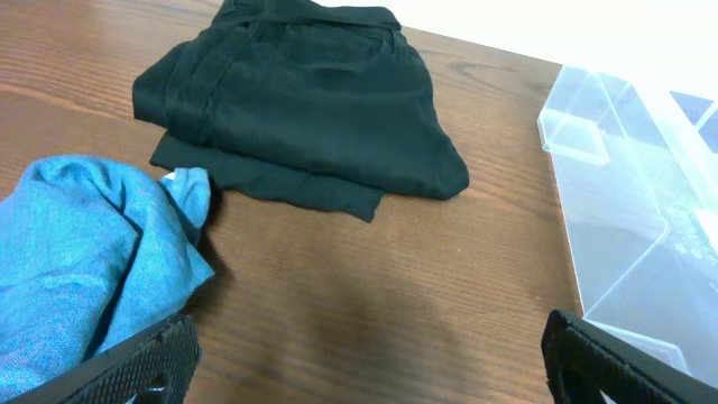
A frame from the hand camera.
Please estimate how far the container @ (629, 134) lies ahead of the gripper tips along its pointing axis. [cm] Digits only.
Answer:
16.3
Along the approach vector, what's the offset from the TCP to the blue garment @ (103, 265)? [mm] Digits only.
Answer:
64
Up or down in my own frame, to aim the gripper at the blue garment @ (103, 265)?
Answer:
down
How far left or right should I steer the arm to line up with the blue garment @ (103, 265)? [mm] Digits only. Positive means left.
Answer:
117
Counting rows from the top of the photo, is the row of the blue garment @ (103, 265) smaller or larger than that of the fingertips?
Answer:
smaller
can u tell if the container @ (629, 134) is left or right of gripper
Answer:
right
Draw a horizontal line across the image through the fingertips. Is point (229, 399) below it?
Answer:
yes
